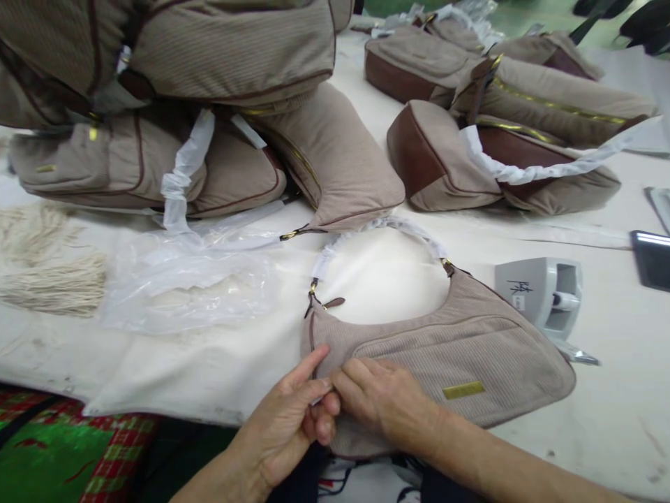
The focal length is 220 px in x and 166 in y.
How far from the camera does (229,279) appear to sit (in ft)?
1.306

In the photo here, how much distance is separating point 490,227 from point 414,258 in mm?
222

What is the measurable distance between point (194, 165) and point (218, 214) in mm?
138

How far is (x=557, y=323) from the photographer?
35.6 centimetres

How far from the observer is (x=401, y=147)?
48.1 centimetres

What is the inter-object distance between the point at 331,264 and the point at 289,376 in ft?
0.789

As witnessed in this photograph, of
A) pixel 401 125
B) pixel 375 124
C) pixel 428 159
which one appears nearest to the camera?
pixel 428 159

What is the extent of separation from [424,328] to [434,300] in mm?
159

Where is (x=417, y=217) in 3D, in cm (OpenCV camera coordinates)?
(18.8, -10.1, 49.7)

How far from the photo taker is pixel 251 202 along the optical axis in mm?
412

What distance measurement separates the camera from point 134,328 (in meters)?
0.302

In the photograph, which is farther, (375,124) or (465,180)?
(375,124)

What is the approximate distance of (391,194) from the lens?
0.394 meters

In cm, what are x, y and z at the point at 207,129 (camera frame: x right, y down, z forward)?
(-17.0, -21.4, 28.5)

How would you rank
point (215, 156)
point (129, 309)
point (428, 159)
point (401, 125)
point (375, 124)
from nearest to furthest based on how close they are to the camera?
point (129, 309) < point (215, 156) < point (428, 159) < point (401, 125) < point (375, 124)

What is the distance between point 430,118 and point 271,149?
335 mm

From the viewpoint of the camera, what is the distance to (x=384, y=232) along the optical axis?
460 mm

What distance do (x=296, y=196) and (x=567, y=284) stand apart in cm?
53.0

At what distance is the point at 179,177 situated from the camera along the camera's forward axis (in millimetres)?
306

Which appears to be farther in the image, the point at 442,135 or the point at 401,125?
the point at 401,125

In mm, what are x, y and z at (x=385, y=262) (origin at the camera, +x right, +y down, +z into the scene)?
(101, 29, 440)

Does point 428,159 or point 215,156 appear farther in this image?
point 428,159

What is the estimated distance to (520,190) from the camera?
424mm
